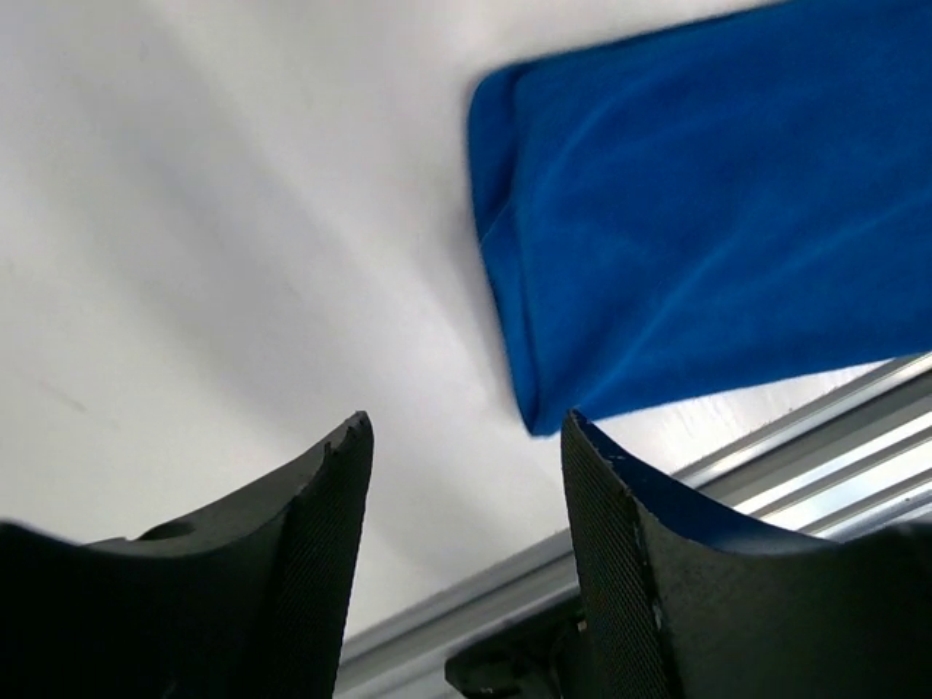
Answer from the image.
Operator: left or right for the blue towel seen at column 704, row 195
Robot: right
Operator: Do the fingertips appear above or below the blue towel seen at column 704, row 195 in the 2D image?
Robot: Below
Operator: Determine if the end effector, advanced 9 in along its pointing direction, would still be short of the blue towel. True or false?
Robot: False
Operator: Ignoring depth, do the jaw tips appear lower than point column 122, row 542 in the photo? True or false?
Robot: False
